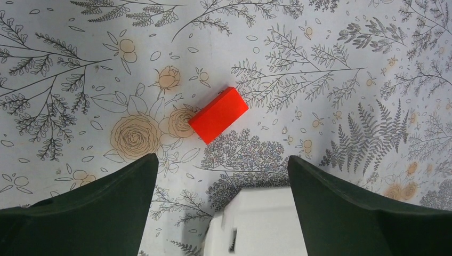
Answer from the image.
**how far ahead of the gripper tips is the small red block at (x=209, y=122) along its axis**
About 4.9 centimetres along the axis.

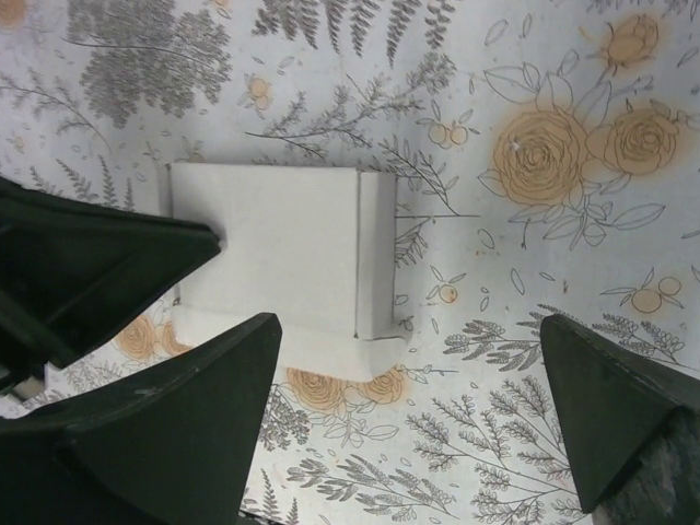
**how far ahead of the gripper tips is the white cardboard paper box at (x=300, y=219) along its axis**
About 8.4 centimetres along the axis.

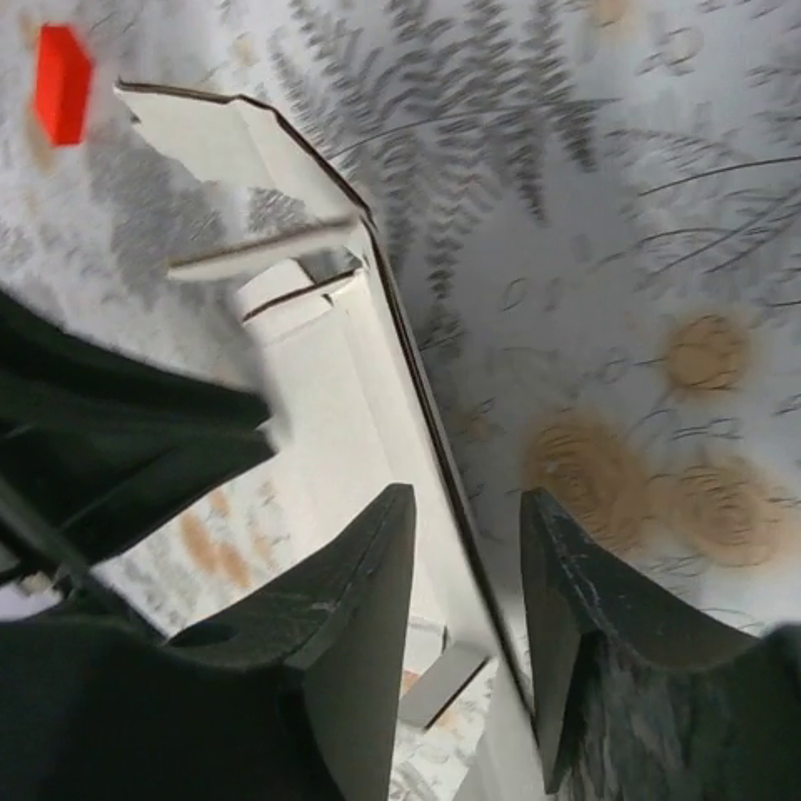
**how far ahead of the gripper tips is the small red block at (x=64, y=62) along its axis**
About 23.6 centimetres along the axis.

